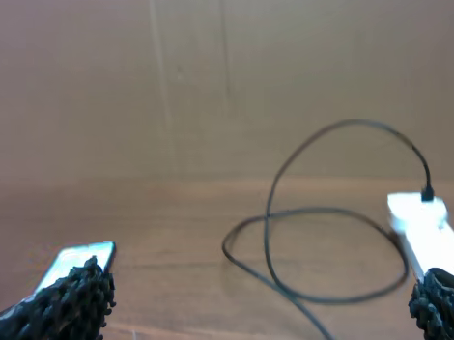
Distance between end-effector fingertips and the phone seen at [74, 255]? -> 44.4 cm
